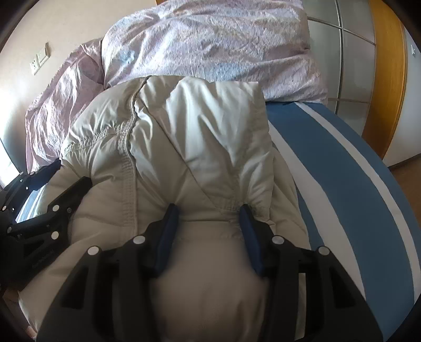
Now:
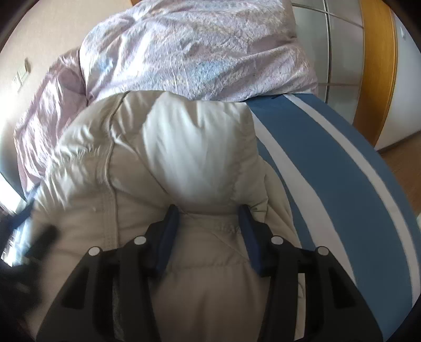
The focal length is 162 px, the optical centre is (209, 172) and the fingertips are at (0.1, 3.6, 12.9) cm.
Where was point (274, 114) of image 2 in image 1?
[285, 119]
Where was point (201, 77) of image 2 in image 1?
[218, 77]
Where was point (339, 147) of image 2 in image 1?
[344, 151]
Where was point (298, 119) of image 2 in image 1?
[307, 124]
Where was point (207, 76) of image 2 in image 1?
[224, 77]
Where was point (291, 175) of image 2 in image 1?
[301, 175]
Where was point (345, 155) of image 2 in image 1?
[350, 159]
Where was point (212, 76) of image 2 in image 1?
[228, 77]
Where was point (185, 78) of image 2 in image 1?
[202, 76]
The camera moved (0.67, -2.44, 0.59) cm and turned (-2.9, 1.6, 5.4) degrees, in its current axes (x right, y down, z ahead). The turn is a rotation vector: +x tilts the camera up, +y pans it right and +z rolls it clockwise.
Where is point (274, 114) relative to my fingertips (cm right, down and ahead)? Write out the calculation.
Same point in image 1: (285, 119)
Lens distortion: too large to triangulate
Estimated depth: about 28.1 cm
Right of the camera: about 12.5 cm
Down from the camera: about -11.3 cm
From the fingertips = (right, down, depth) - fingertips = (12.5, -11.3, 28.1) - (0.1, 3.6, 12.9) = (12.4, -14.9, 15.2) cm
If I closed now, would that point be between the fingertips? no
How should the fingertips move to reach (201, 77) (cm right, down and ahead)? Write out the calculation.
Same point in image 1: (218, 77)
Lens distortion: large, but it mostly cancels out here
With the camera's turn undone = (218, 77) rotated by (2.9, -1.6, -5.4) degrees = (204, 65)
Parallax in y = 65 - 77 = -12 px
Pixels from centre = 65 - 172 = -107 px
Depth = (focal length * move down - pixels from centre * move ahead) / parallax = (162 * (-2.44) - (-107) * 0.59) / (-12) = (-395.28 - (-63.13)) / (-12) = -332.15 / (-12) = 27.7 cm
Right of the camera: about -1.6 cm
Down from the camera: about -18.5 cm
From the fingertips = (right, down, depth) - fingertips = (-1.6, -18.5, 27.7) - (0.1, 3.6, 12.9) = (-1.7, -22.1, 14.8) cm
If I closed now, would that point be between the fingertips? no
